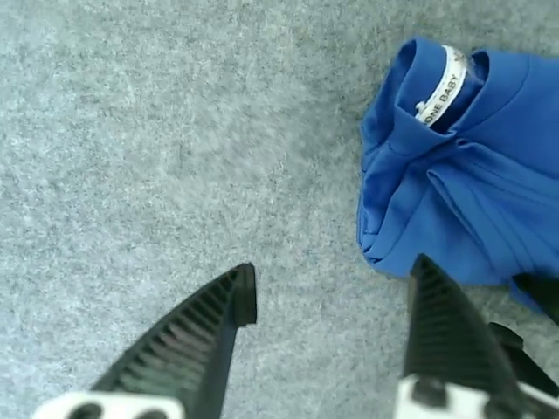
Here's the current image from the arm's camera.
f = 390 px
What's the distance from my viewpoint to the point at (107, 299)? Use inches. 9.3 inches
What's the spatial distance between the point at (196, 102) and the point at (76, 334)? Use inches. 6.3 inches
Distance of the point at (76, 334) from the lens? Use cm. 24.3 centimeters
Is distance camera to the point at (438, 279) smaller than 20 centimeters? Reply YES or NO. YES
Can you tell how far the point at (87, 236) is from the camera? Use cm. 22.8 centimeters
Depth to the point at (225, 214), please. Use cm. 22.4 centimeters
